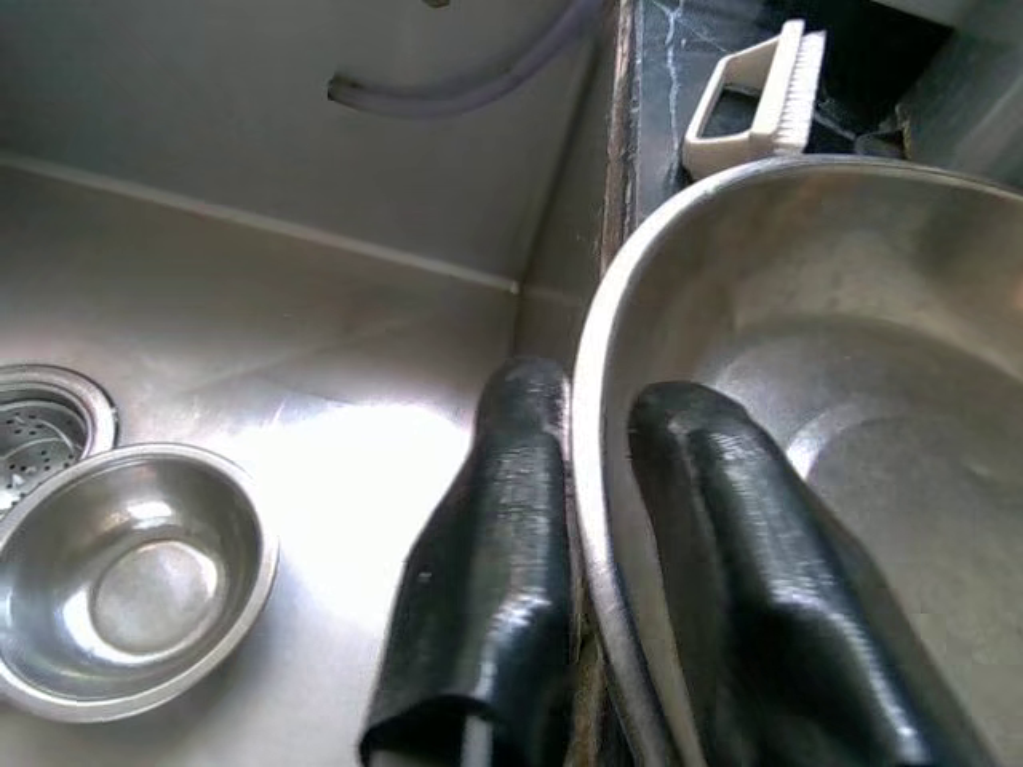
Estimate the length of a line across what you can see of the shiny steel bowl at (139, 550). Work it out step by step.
Actual span ≈ 12.6 cm
Opposite edges: (139, 446), (139, 711)
Apparent span = 711 - 446 = 265 px
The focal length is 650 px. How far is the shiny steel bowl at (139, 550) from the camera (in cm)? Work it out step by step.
Depth = focal length · actual span / apparent span = 650 · 12.6 / 265 = 30.9 cm
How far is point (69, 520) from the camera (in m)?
0.314
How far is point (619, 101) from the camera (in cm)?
23.9
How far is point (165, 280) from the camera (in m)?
0.429
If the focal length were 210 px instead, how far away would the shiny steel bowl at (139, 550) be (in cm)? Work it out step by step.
Depth = focal length · actual span / apparent span = 210 · 12.6 / 265 = 10.0 cm
